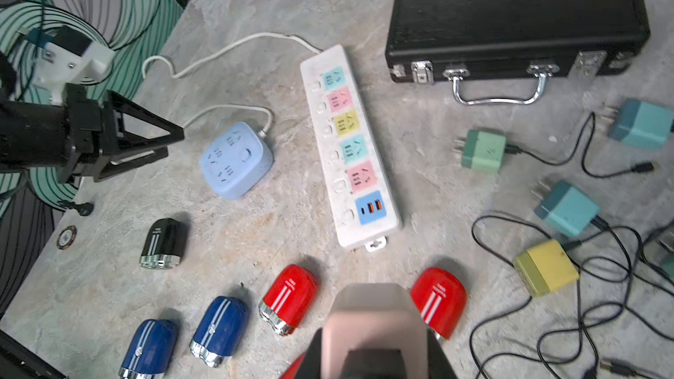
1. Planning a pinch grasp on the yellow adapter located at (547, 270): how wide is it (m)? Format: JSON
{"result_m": 0.050}
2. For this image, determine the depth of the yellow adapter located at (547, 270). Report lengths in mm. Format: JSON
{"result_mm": 292}
